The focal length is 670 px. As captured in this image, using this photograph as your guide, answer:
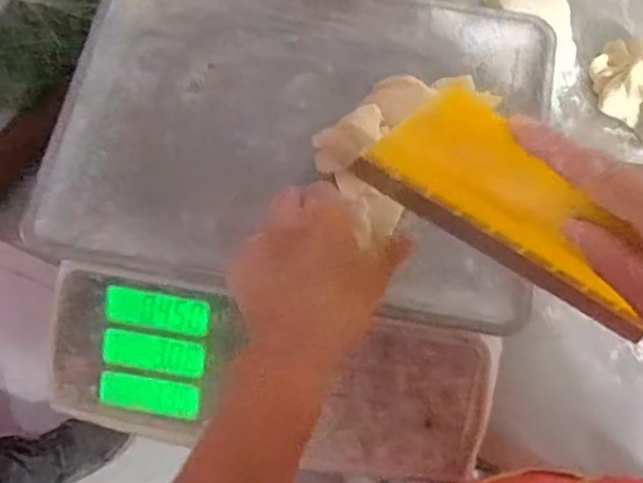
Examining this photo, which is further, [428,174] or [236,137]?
[236,137]

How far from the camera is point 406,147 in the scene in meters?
0.359

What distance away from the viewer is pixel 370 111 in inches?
17.35

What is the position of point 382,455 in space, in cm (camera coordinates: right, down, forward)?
(4.3, 15.0, 48.0)

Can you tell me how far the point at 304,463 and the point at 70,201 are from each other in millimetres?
242

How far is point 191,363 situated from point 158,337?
0.098ft

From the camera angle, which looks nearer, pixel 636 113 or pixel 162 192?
pixel 162 192

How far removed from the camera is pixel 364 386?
0.470 metres

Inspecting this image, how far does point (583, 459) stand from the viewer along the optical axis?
542 millimetres

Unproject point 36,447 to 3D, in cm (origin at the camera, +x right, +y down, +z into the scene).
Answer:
(-43.9, 31.6, 109.5)

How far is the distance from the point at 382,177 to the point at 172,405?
23.5 cm

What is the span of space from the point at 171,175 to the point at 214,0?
143 mm

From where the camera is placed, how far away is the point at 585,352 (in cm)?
53.6

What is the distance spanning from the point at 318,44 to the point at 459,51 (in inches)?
4.18

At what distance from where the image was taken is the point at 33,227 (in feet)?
1.495

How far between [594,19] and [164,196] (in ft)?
1.426

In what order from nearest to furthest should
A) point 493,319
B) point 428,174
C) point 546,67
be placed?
point 428,174
point 493,319
point 546,67

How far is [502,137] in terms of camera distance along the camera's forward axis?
0.303m

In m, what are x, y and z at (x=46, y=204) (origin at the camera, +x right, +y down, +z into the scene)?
(-0.181, -0.025, 0.459)

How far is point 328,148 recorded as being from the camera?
45.1 cm

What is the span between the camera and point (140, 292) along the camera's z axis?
48.6 cm

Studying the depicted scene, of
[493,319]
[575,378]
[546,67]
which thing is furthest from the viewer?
[575,378]

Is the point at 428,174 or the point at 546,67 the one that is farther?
the point at 546,67
